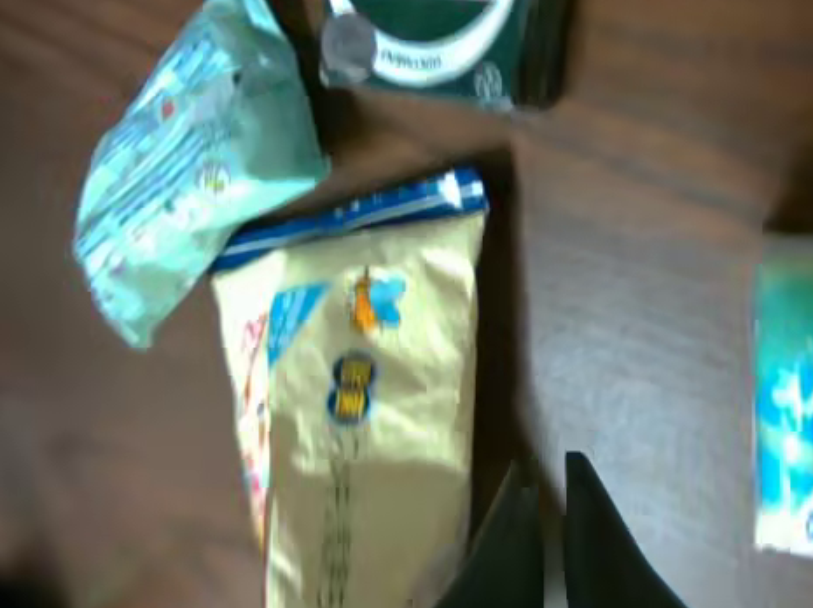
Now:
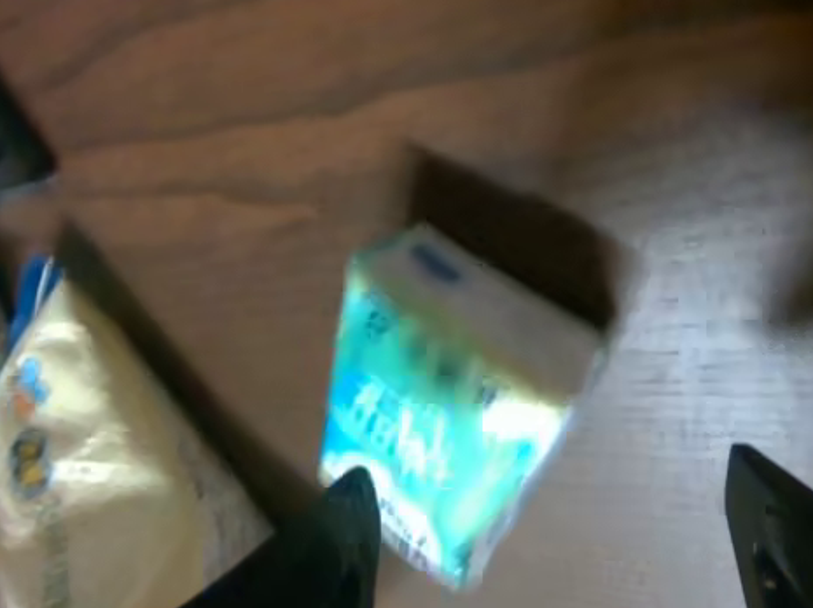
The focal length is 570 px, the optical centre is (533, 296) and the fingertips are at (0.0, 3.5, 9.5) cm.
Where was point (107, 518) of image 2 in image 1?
[399, 484]
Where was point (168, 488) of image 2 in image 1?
[462, 477]
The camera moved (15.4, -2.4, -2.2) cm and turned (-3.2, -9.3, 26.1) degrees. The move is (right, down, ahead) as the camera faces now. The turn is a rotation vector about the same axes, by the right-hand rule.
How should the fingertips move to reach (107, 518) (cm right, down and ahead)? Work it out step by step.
Same point in image 1: (399, 484)
Lens distortion: small
Corrected for the turn = (399, 484) rotated by (3.2, 9.3, -26.1) degrees = (578, 466)
Parallax in x = 578 - 107 = 471 px
Pixels from centre = 578 - 533 = 45 px
Depth = (focal length · move right - pixels from centre · move ahead) / parallax = (570 · 15.4 - 45 · (-2.2)) / 471 = (8778 - (-99)) / 471 = 8877 / 471 = 18.8 cm
Right of the camera ≈ -14.2 cm
Down from the camera ≈ 7.5 cm
Offset = (right, down, depth) - fingertips = (-14.2, 7.5, 18.8) - (0.0, 3.5, 9.5) = (-14.2, 4.0, 9.3) cm
If I closed now, would that point be between the fingertips? no
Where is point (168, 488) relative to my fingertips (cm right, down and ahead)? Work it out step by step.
Same point in image 1: (462, 477)
Lens distortion: small
Corrected for the turn = (462, 477) rotated by (3.2, 9.3, -26.1) degrees = (631, 436)
Parallax in x = 631 - 168 = 463 px
Pixels from centre = 631 - 533 = 98 px
Depth = (focal length · move right - pixels from centre · move ahead) / parallax = (570 · 15.4 - 98 · (-2.2)) / 463 = (8778 - (-215.6)) / 463 = 8993.6 / 463 = 19.4 cm
Right of the camera ≈ -12.6 cm
Down from the camera ≈ 6.6 cm
Offset = (right, down, depth) - fingertips = (-12.6, 6.6, 19.4) - (0.0, 3.5, 9.5) = (-12.6, 3.1, 9.9) cm
If I closed now, would that point be between the fingertips? no
